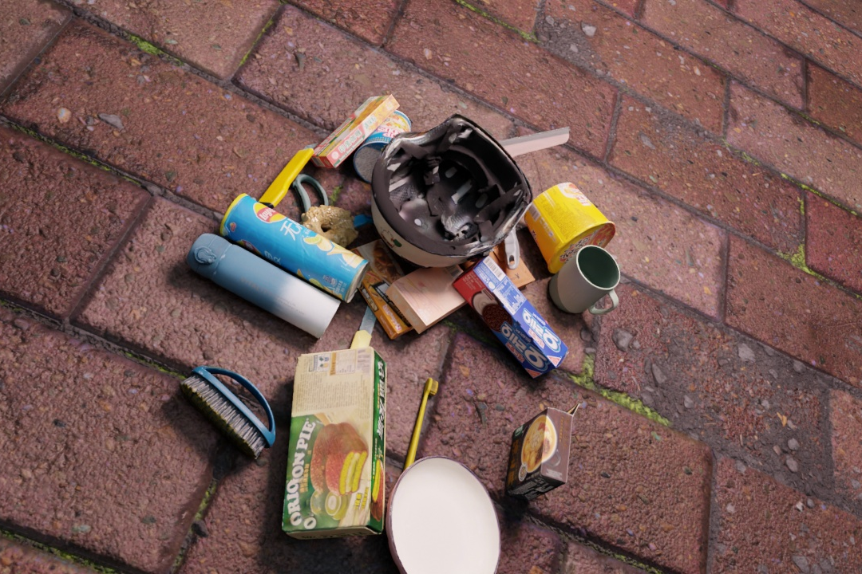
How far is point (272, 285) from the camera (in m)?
1.012
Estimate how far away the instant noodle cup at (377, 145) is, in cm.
124.1
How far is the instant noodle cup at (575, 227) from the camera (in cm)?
127.9
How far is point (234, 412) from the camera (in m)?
0.931
